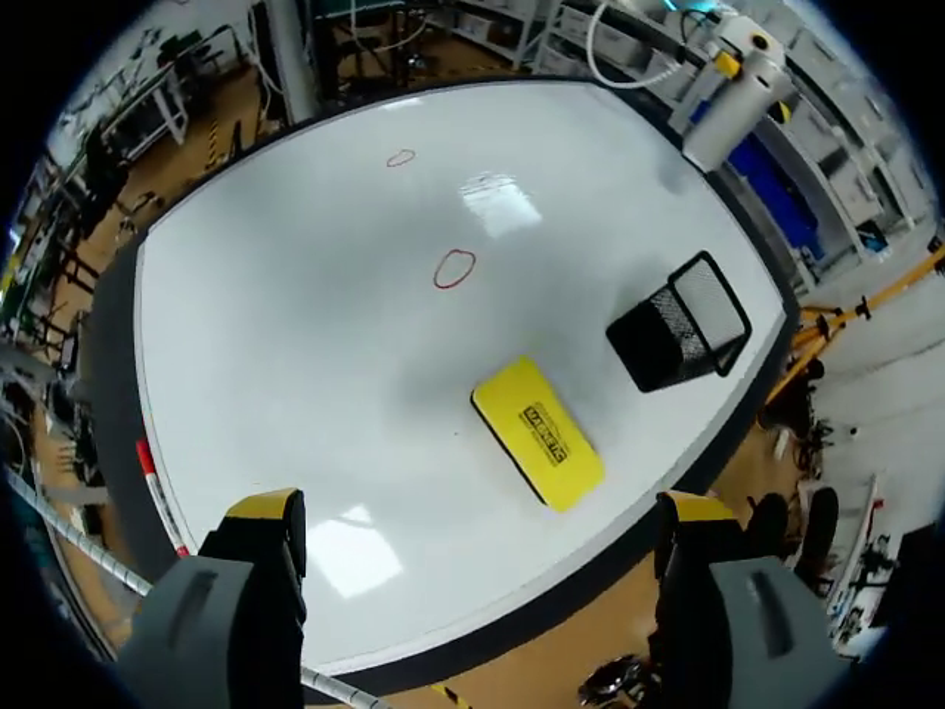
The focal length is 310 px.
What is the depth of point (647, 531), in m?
0.226
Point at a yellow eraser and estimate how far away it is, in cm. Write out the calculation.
Position in the image: (517, 402)
Edge pixels: (510, 456), (569, 415)
Apparent span = sqrt((569 - 510)**2 + (456 - 415)**2) = 72 px
True span ~ 5.1 cm
Depth = focal length * true span / apparent span = 310 * 5.1 / 72 = 22.0 cm
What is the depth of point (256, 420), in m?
0.202
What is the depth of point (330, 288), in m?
0.239
